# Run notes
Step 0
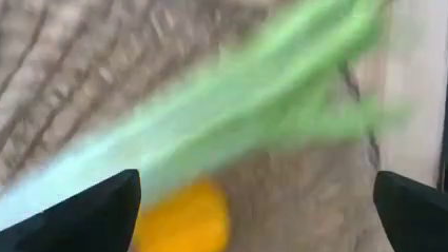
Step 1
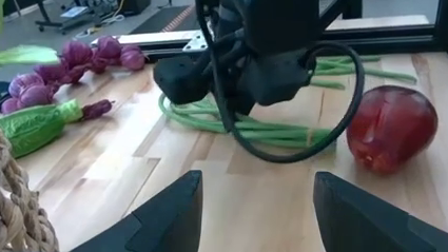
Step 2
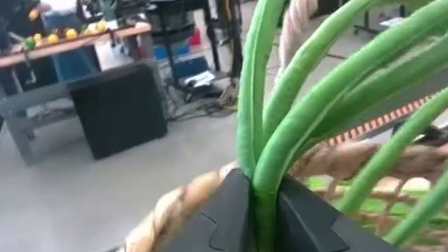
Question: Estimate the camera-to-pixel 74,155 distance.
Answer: roughly 2.792 m

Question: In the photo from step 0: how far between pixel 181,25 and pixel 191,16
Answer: roughly 0.015 m

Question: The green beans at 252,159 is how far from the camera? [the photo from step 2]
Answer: roughly 0.100 m

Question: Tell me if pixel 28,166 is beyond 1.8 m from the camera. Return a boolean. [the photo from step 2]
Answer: true

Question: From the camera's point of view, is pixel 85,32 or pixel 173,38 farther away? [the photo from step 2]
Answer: pixel 173,38

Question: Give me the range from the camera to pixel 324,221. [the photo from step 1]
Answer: roughly 0.096 m

